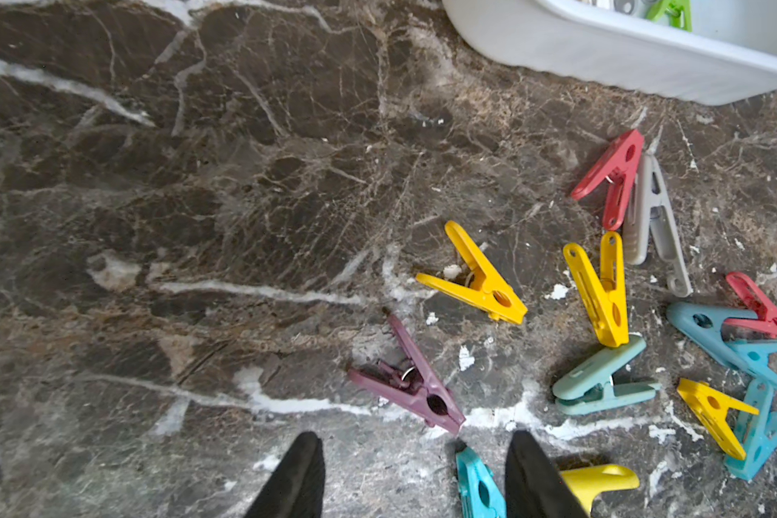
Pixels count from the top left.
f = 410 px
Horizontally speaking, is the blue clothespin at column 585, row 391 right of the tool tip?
yes
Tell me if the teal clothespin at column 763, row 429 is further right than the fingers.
yes
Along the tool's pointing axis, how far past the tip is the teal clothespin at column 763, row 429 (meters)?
about 0.110 m
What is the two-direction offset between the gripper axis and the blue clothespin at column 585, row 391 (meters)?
right: 0.085 m, down: 0.070 m
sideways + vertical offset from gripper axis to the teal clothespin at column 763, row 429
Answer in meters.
right: 0.220 m, down: 0.133 m
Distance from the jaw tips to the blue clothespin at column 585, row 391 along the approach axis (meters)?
about 0.082 m
